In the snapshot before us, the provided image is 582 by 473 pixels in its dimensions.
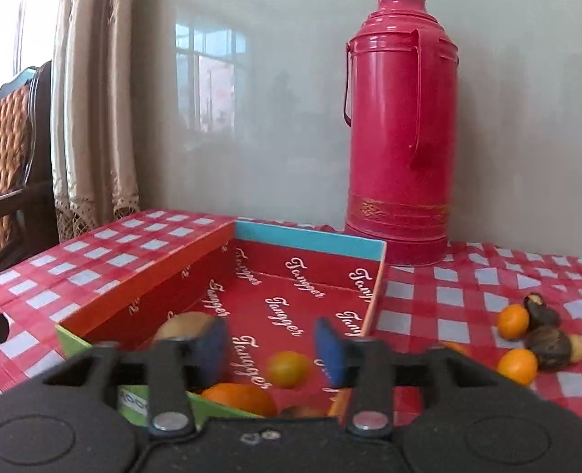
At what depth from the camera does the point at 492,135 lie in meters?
0.442

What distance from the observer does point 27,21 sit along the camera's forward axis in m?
0.836

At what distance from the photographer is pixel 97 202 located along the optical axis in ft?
2.009

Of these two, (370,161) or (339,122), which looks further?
(339,122)

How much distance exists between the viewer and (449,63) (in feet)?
1.077

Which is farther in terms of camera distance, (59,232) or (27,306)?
(59,232)

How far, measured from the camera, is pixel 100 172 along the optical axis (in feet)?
1.999

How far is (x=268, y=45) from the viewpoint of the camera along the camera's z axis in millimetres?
521

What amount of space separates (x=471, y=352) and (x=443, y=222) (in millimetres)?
203

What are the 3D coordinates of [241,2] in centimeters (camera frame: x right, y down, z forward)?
(-8.5, -43.3, 50.9)

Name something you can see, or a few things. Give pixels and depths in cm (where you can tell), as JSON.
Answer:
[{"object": "checked tablecloth", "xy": [453, 300], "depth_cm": 31.4}, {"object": "kiwi", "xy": [185, 326], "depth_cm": 19.7}, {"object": "open red box", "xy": [171, 273], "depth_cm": 26.7}, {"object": "small orange", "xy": [288, 369]}, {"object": "pink thermos", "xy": [401, 132], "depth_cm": 35.1}]

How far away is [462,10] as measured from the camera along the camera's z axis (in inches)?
15.52

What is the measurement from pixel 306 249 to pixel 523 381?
23.5cm

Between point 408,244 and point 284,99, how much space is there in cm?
32.2

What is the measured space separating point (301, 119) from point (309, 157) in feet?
0.219

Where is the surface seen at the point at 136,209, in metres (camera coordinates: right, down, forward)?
(-0.321, -0.057, 0.656)

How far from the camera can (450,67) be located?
0.331 meters

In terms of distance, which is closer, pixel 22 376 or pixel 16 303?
pixel 22 376
